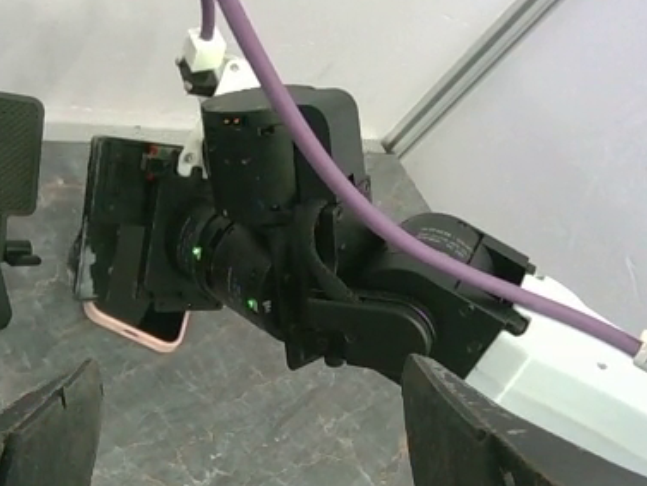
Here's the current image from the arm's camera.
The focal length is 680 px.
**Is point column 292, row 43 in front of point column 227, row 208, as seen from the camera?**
No

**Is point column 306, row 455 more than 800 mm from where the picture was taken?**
No

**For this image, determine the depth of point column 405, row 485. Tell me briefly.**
From the viewpoint of this photo, point column 405, row 485 is 552 mm away.

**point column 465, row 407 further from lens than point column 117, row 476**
No

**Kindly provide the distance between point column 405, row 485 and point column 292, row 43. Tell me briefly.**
distance from point column 405, row 485 to point column 292, row 43 is roughly 419 mm

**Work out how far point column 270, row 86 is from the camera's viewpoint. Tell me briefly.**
In this image, the depth of point column 270, row 86 is roughly 278 mm.

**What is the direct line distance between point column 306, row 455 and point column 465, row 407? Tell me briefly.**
Measured in 3D, the distance from point column 306, row 455 to point column 465, row 407 is 416 mm.

